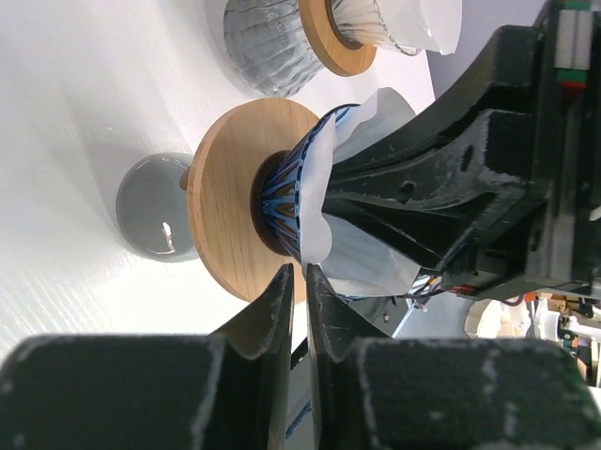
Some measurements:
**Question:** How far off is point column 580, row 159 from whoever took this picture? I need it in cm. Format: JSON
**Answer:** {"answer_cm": 9}

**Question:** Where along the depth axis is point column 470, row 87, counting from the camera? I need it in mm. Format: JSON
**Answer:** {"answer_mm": 108}

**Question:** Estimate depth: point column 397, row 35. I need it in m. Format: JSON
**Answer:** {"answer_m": 0.26}

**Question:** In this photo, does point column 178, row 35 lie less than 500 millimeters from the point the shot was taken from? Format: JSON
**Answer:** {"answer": true}

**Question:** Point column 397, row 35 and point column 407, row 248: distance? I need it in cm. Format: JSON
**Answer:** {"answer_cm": 17}

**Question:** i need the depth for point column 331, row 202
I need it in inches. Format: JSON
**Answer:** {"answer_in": 7}

